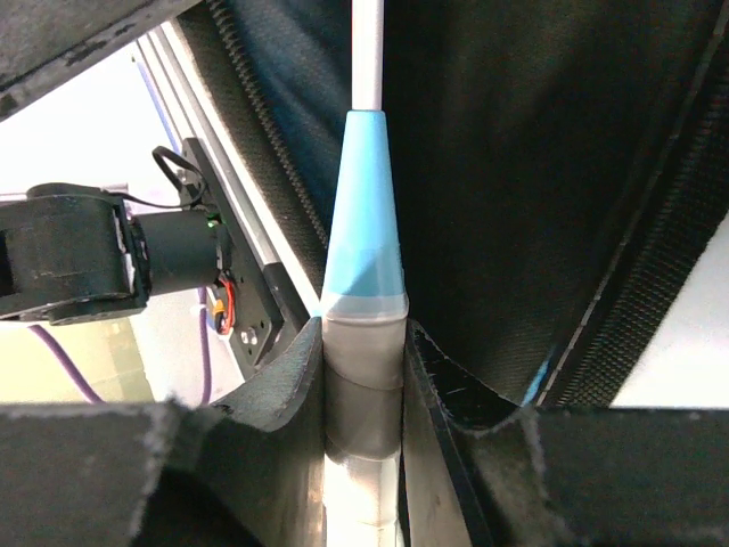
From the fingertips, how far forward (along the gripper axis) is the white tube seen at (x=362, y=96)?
21 mm.

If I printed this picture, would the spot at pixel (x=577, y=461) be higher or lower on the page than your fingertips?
Lower.

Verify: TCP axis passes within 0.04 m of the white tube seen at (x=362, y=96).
No.

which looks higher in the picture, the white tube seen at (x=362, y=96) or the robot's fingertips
The white tube seen at (x=362, y=96).

